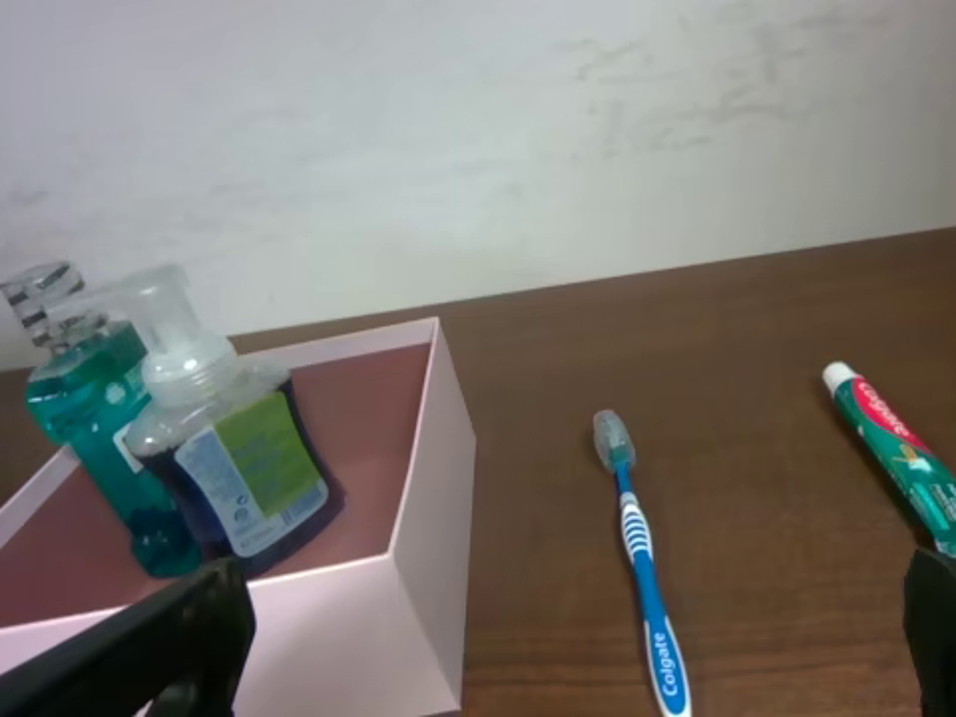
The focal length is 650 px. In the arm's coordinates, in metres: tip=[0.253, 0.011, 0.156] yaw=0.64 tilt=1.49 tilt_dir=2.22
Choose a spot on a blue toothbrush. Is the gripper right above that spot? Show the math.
Blue toothbrush: pixel (612, 441)
Where the gripper would land: below the image
Error right in the image ≈ 0.003 m
Error up in the image ≈ 0.236 m
Image right, in the arm's axes = (cos(yaw), sin(yaw)) = (cos(0.64), sin(0.64)) = (0.802, 0.597)
Image up, in the arm's axes = (-sin(yaw), cos(yaw)) = (-0.597, 0.802)
Move = error right * image right + error up * image up = 0.003 * (0.802, 0.597) + 0.236 * (-0.597, 0.802) = (-0.138, 0.191) m
Target = tip + move = (0.253, 0.011) + (-0.138, 0.191) = (0.115, 0.202) m
Distance to move = sqrt((-0.138)^2 + 0.191^2) = 0.236 m
Lined up (within 0.02 m)? 0.236 >= 0.02, so no
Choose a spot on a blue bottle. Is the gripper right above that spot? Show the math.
Blue bottle: pixel (84, 389)
Where the gripper would land: below the image
Error right in the image ≈ -0.243 m
Error up in the image ≈ 0.196 m
Image right, in the arm's axes = (cos(yaw), sin(yaw)) = (cos(0.64), sin(0.64)) = (0.802, 0.597)
Image up, in the arm's axes = (-sin(yaw), cos(yaw)) = (-0.597, 0.802)
Move = error right * image right + error up * image up = -0.243 * (0.802, 0.597) + 0.196 * (-0.597, 0.802) = (-0.312, 0.012) m
Target = tip + move = (0.253, 0.011) + (-0.312, 0.012) = (-0.059, 0.023) m
Distance to move = sqrt((-0.312)^2 + 0.012^2) = 0.312 m
Lined up (within 0.02 m)? 0.312 >= 0.02, so no
